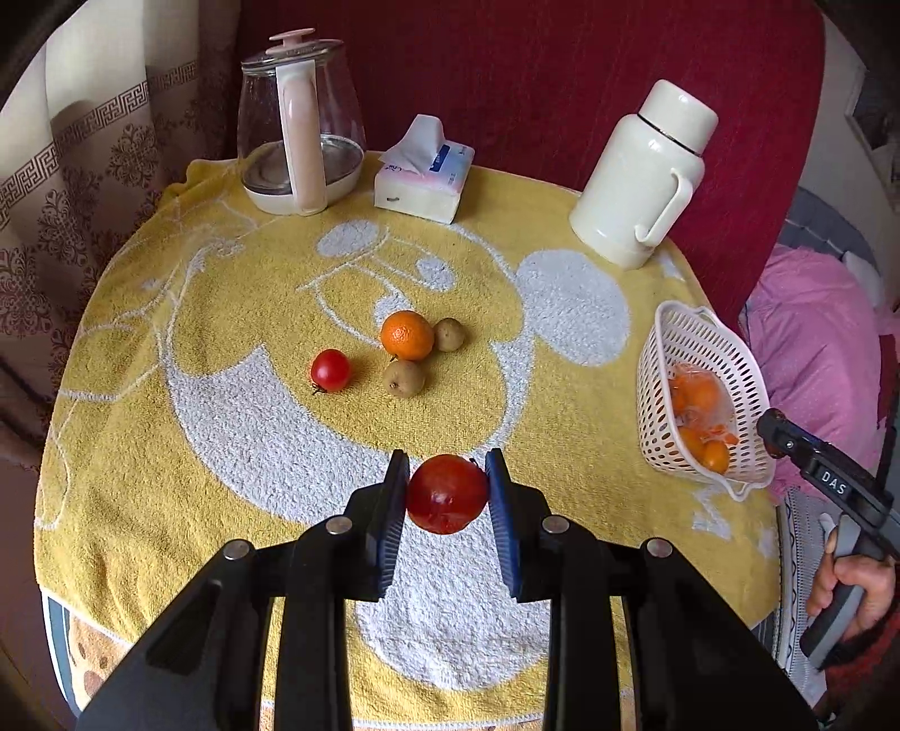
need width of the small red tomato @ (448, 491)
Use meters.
The small red tomato @ (448, 491): about 0.025 meters.
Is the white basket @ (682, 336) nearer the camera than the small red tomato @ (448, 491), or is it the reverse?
The small red tomato is closest.
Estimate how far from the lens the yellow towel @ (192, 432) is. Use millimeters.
It's about 202 millimeters away.
